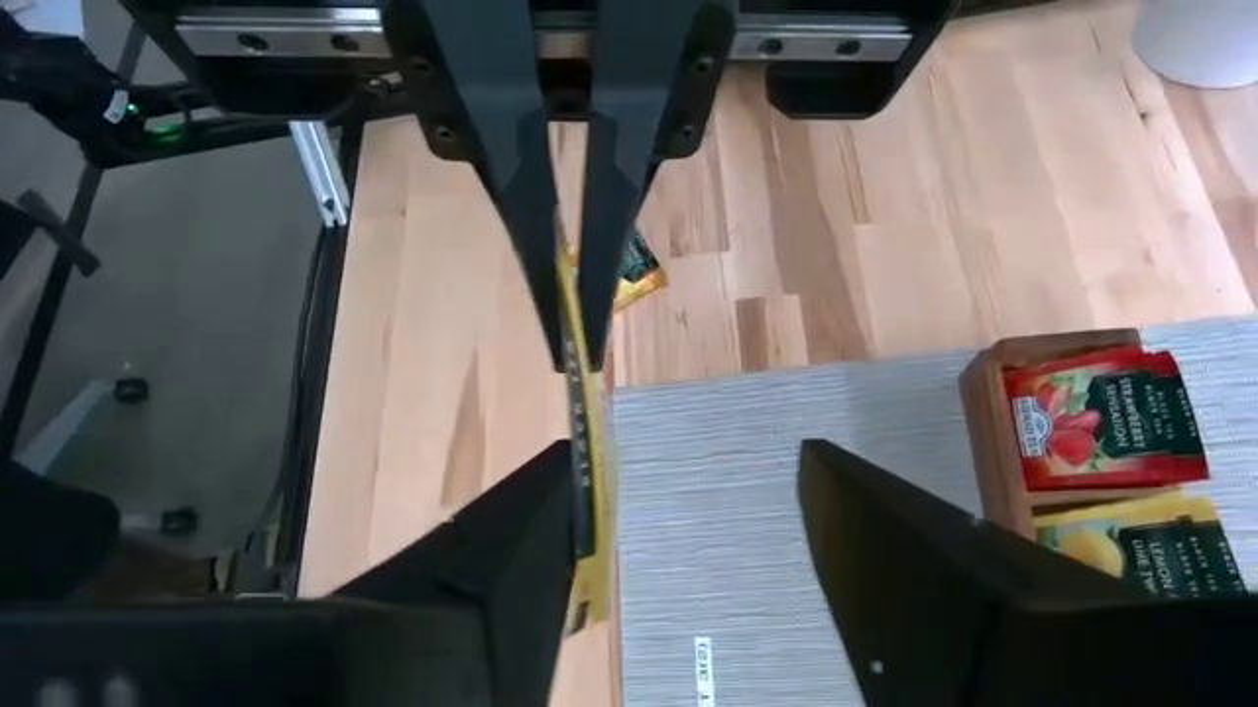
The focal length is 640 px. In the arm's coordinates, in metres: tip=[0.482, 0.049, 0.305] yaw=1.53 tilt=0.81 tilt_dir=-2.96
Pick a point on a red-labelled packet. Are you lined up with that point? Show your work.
Red-labelled packet: at (1097, 403)
Where the gripper would land, going straight down: (777, 593)
Error right in the image ≈ 0.172 m
Error up in the image ≈ 0.085 m
Image right, in the arm's axes = (cos(yaw), sin(yaw)) = (cos(1.53), sin(1.53)) = (0.041, 0.999)
Image up, in the arm's axes = (-sin(yaw), cos(yaw)) = (-0.999, 0.041)
Move = error right × image right + error up × image up = 0.172 × (0.041, 0.999) + 0.085 × (-0.999, 0.041) = (-0.078, 0.175) m
Goal = tip + move = (0.482, 0.049) + (-0.078, 0.175) = (0.404, 0.224) m
Distance to move = √((-0.078)² + 0.175²) = 0.192 m
Lined up (within 0.02 m)? 0.192 ≥ 0.02, so no
